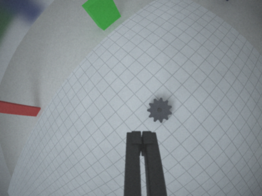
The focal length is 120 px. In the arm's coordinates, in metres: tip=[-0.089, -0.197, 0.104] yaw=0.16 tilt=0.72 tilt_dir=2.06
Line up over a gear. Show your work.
Gear: at (156, 107)
Where the gripper would land if it went straight down: (149, 130)
Offset right in the image ≈ 0.011 m
Offset up in the image ≈ 0.035 m
Image right, in the arm's axes = (cos(yaw), sin(yaw)) = (cos(0.16), sin(0.16)) = (0.987, 0.159)
Image up, in the arm's axes = (-sin(yaw), cos(yaw)) = (-0.159, 0.987)
Move = offset right × image right + offset up × image up = 0.011 × (0.987, 0.159) + 0.035 × (-0.159, 0.987) = (0.005, 0.036) m
New position = tip + move = (-0.089, -0.197) + (0.005, 0.036) = (-0.084, -0.161) m
Distance to move = √(0.005² + 0.036²) = 0.036 m
Lined up before the move (within 0.02 m)? 0.036 ≥ 0.02, so no
